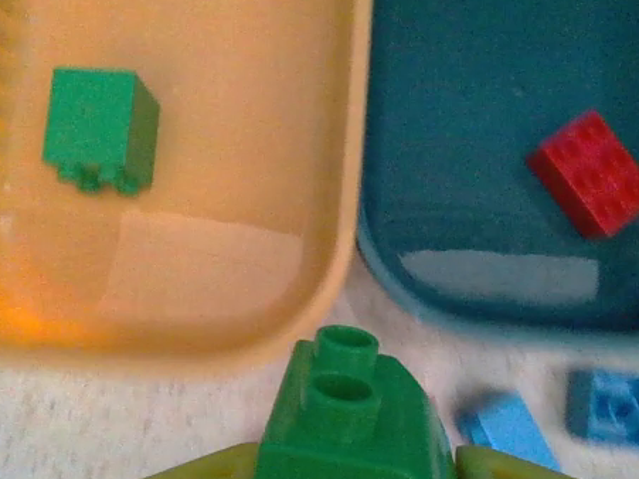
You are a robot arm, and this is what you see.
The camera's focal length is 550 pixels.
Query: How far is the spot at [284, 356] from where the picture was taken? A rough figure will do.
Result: About 24 cm.
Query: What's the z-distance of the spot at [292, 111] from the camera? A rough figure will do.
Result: Estimated at 25 cm.
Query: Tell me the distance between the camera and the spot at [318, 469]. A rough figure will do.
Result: Estimated at 6 cm.
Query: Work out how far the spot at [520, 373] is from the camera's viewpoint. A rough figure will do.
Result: Maybe 24 cm.
